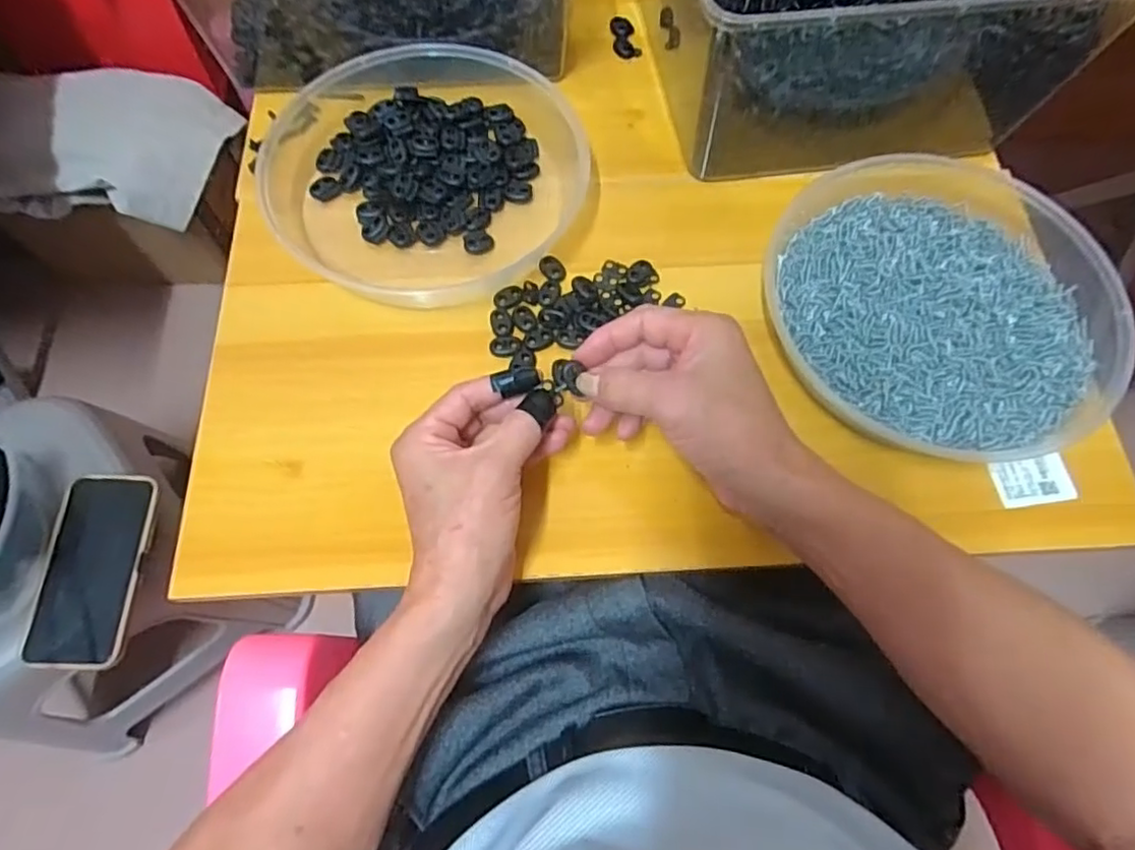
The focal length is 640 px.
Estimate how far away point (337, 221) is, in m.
0.458
